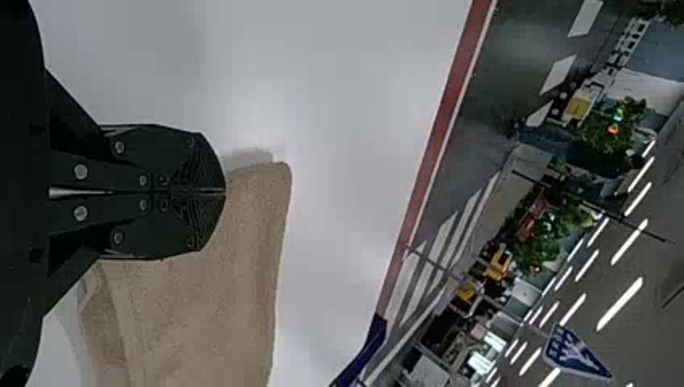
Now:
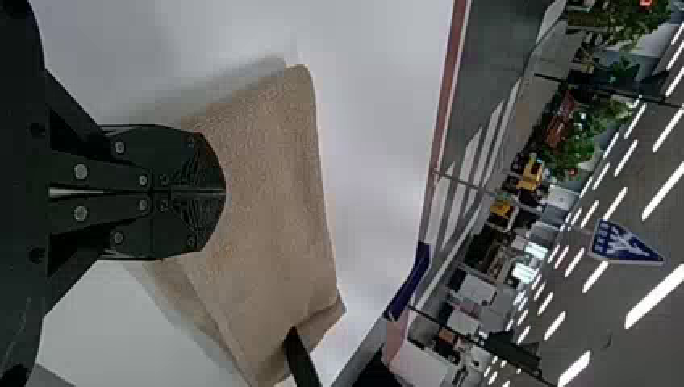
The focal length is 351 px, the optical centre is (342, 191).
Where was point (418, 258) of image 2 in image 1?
[373, 331]
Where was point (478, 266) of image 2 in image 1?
[434, 349]
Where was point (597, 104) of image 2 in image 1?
[566, 208]
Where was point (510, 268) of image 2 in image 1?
[467, 356]
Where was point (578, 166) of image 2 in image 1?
[543, 265]
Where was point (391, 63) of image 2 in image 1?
[370, 162]
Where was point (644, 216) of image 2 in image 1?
[599, 327]
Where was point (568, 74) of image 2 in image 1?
[542, 178]
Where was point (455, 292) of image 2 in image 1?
[408, 373]
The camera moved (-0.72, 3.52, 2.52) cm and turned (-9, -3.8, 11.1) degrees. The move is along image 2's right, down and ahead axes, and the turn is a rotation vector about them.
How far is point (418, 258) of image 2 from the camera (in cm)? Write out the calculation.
In image 1: (373, 331)
Lens distortion: small
Corrected for the turn = (373, 331) rotated by (9, 3.8, -11.1) degrees = (415, 261)
Disparity in x = 415 - 418 = -3 px, too small to triangulate
Estimated depth ≈ 231.9 cm
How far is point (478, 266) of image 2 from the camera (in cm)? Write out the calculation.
In image 1: (434, 349)
Lens distortion: small
Corrected for the turn = (434, 349) rotated by (9, 3.8, -11.1) degrees = (477, 268)
Disparity in y = 268 - 266 = 2 px, too small to triangulate
Estimated depth ≈ 830.0 cm
